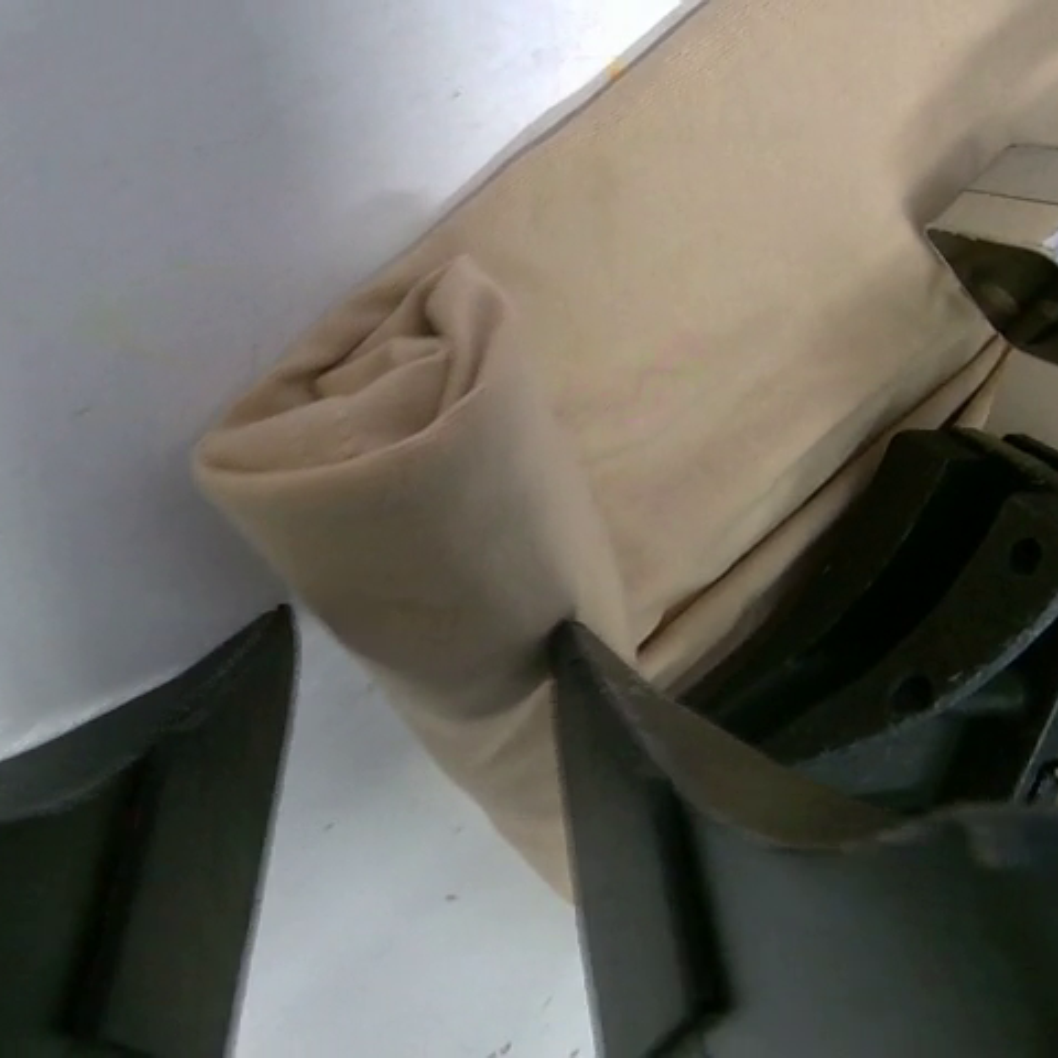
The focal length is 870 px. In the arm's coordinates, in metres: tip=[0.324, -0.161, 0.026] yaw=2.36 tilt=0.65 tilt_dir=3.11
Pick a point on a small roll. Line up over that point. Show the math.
Small roll: at (417, 497)
Spot straight below the gripper: (423, 637)
Error right in the image: about -0.006 m
Error up in the image: about 0.031 m
Image right, in the arm's axes = (cos(yaw), sin(yaw)) = (cos(2.36), sin(2.36)) = (-0.710, 0.704)
Image up, in the arm's axes = (-sin(yaw), cos(yaw)) = (-0.704, -0.710)
Move = error right * image right + error up * image up = -0.006 * (-0.710, 0.704) + 0.031 * (-0.704, -0.710) = (-0.018, -0.026) m
Target = tip + move = (0.324, -0.161) + (-0.018, -0.026) = (0.306, -0.187) m
Distance to move = sqrt((-0.018)^2 + (-0.026)^2) = 0.032 m
Lined up to begin with (within 0.02 m)? 0.032 >= 0.02, so no
